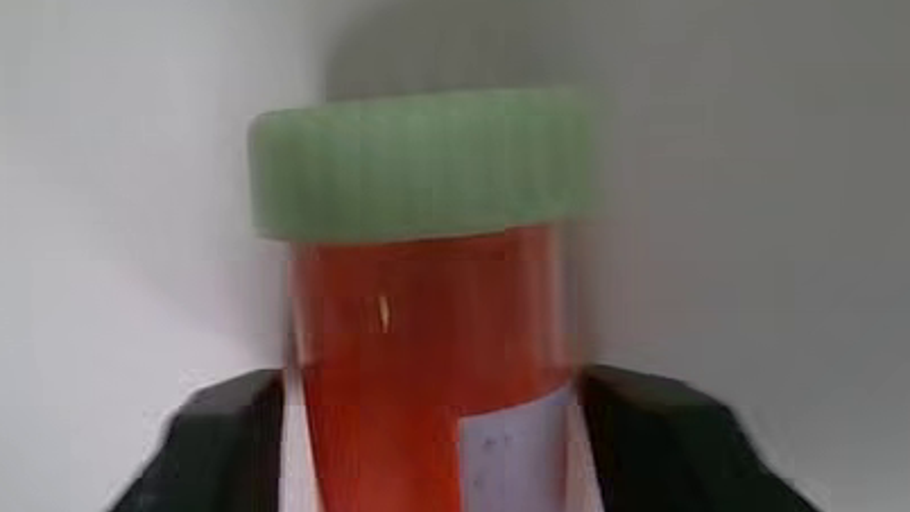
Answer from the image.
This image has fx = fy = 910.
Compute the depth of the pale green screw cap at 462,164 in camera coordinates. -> It's about 0.086 metres away.
